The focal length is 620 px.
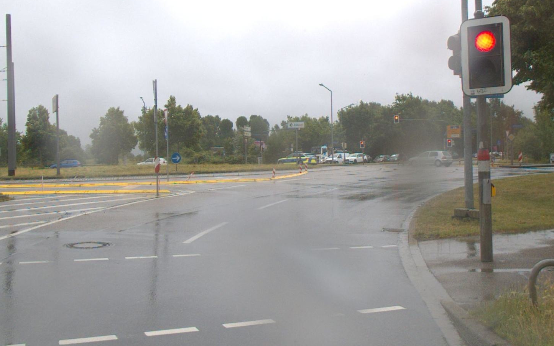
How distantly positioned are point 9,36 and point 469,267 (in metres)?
31.9

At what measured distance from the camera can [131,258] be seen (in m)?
8.74

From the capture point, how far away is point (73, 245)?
9852 millimetres

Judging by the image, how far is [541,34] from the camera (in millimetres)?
17392

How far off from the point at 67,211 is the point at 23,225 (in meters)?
2.73

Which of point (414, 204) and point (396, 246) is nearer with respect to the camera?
point (396, 246)

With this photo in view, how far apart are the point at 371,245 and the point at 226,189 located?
13.5 metres

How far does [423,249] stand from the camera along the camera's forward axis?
992 centimetres

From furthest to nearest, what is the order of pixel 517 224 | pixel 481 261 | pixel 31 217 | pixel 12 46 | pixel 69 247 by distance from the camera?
pixel 12 46 → pixel 31 217 → pixel 517 224 → pixel 69 247 → pixel 481 261

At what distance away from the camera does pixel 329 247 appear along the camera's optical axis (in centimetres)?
991

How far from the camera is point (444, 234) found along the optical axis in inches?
434

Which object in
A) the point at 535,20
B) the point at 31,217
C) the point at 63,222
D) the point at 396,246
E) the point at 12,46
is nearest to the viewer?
the point at 396,246

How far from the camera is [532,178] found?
26779mm

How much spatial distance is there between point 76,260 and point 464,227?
6912 millimetres

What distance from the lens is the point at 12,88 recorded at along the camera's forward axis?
3388cm

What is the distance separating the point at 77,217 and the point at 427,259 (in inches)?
331

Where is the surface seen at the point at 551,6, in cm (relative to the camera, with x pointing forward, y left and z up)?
(1735, -765, 443)

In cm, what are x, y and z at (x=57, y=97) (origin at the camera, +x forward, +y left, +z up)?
(3148, 1127, 367)

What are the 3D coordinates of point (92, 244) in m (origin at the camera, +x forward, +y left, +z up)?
(9.94, 2.98, -1.10)

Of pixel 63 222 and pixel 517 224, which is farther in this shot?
pixel 63 222

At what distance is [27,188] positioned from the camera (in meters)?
24.9

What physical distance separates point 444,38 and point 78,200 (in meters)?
13.0

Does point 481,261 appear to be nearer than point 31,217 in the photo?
Yes
